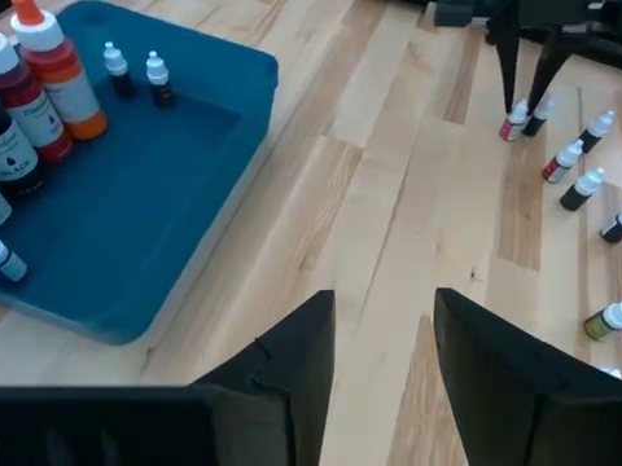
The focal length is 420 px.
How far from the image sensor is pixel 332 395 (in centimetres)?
27.4

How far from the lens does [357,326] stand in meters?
0.301

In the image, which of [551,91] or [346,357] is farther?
[551,91]

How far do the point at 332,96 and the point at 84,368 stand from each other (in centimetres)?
32.5

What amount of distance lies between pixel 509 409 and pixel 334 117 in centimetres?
38.7

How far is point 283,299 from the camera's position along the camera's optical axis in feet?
1.014

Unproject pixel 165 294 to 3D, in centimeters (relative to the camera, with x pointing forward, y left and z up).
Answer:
(29.6, 9.9, -4.2)

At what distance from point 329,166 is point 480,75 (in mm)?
244

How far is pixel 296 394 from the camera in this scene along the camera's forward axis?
6.4 centimetres

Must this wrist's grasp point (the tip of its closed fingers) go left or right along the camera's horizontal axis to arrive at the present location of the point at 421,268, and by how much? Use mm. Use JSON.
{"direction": "right", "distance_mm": 69}

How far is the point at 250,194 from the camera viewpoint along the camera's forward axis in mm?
359

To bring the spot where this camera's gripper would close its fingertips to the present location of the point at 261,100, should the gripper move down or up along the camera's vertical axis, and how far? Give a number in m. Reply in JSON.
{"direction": "up", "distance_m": 0.127}

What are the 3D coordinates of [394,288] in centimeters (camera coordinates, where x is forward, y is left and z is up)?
(32.0, -6.5, -4.3)

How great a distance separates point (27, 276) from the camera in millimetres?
305

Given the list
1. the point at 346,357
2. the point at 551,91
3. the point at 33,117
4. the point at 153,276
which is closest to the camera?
the point at 153,276

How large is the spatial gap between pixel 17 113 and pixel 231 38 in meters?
0.244

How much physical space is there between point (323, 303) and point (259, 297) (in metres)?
0.219

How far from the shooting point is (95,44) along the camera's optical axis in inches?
15.62

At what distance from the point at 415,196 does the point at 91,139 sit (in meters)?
0.285

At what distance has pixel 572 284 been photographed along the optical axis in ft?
1.094

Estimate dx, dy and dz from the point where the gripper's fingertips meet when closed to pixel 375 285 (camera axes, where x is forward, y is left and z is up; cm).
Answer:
(21.2, -2.9, -2.0)

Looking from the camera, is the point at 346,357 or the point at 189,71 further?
the point at 189,71

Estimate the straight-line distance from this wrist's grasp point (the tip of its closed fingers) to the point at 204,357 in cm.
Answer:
20.6

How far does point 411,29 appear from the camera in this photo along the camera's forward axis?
20.61 inches

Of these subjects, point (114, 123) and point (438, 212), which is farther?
point (114, 123)

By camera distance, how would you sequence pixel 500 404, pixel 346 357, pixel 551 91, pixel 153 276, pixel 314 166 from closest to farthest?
1. pixel 500 404
2. pixel 153 276
3. pixel 346 357
4. pixel 314 166
5. pixel 551 91

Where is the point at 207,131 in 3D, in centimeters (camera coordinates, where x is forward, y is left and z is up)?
(39.6, 9.3, 9.3)
